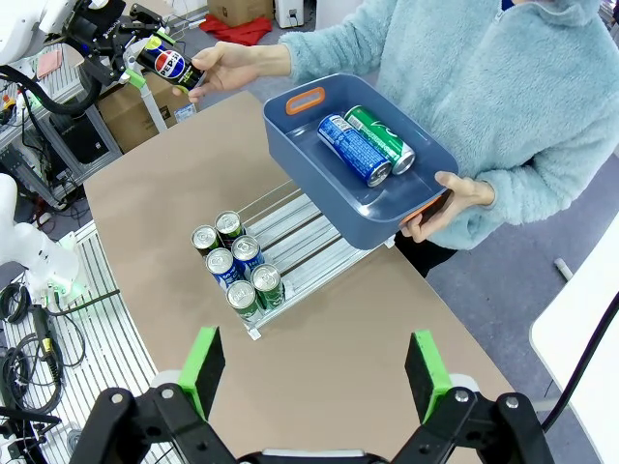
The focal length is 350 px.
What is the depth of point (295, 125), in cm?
59.0
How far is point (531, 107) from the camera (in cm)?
42.3
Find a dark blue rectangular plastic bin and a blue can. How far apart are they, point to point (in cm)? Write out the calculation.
Dark blue rectangular plastic bin: pixel (319, 101), depth ≈ 58.1 cm
Blue can: pixel (336, 132), depth ≈ 54.0 cm
Gap in the image plane ≈ 7.7 cm
Depth gap = 58.1 − 54.0 = 4.1 cm
Total distance = √(gap in the image plane² + depth gap²) = √(7.7² + 4.1²) = 8.7 cm
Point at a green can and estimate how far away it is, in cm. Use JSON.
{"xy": [392, 147], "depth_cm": 52.4}
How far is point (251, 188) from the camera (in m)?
0.86
